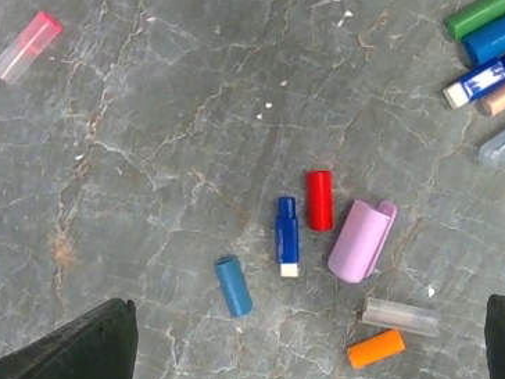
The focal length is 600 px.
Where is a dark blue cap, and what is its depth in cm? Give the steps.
Location: (235, 290)
Edges: (224, 257), (243, 315)
Span in pixels = √((243 - 224)² + (315 - 257)²) = 61 px
Real span ≈ 3.2 cm
Distance from the camera = focal length × real span / span in pixels = 600 × 3.2 / 61 = 31.5 cm
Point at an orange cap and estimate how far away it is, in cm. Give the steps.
Location: (382, 346)
Edges: (350, 358), (401, 338)
Span in pixels = √((401 - 350)² + (358 - 338)²) = 55 px
Real span ≈ 2.9 cm
Distance from the camera = focal length × real span / span in pixels = 600 × 2.9 / 55 = 31.6 cm
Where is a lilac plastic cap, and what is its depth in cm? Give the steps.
Location: (353, 258)
Edges: (344, 281), (374, 209)
Span in pixels = √((374 - 344)² + (281 - 209)²) = 78 px
Real span ≈ 3.9 cm
Distance from the camera = focal length × real span / span in pixels = 600 × 3.9 / 78 = 30.0 cm
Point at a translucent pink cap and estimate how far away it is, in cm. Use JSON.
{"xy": [43, 29], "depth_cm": 29.4}
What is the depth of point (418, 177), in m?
0.317
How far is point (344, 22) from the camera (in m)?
0.302
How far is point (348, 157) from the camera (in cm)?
31.4
